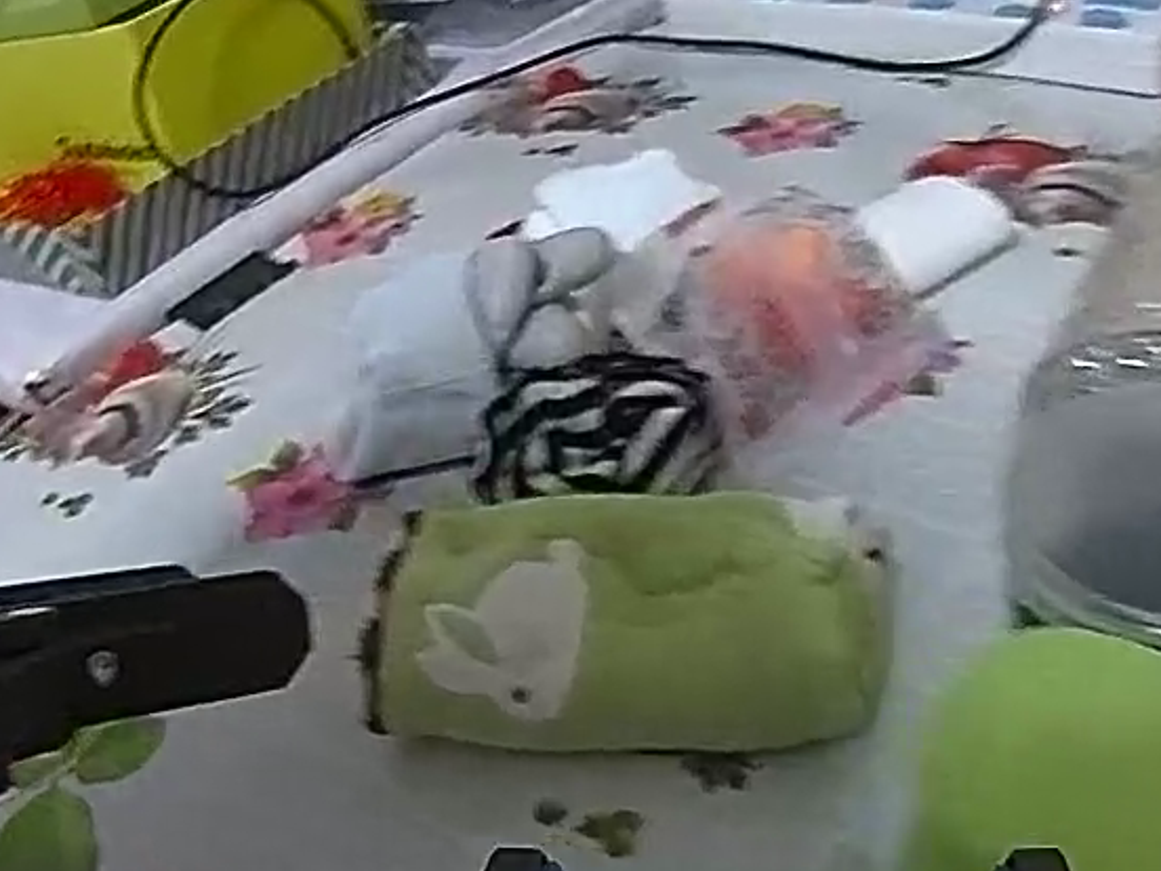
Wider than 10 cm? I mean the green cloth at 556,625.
no
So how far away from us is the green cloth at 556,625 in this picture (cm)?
26.8 cm
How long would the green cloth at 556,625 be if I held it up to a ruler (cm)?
11.0 cm
